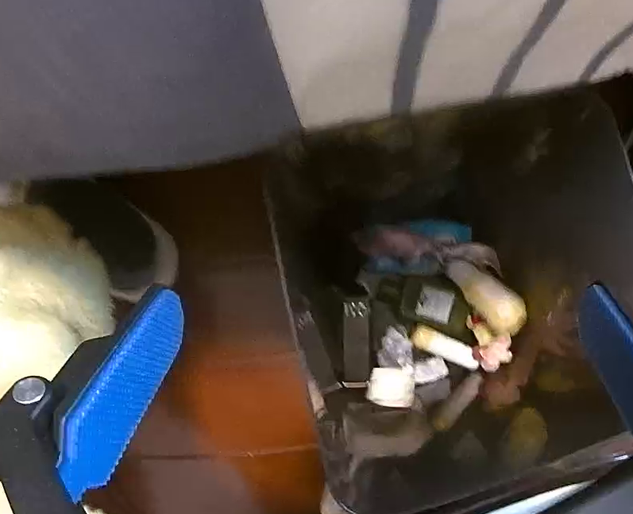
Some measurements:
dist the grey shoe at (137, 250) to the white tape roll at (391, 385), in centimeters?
About 23.8 cm
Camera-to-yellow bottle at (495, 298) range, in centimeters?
About 39.5 cm
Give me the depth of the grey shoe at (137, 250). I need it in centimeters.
About 40.5 cm
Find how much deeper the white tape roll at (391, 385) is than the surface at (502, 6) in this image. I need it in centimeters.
About 25.8 cm
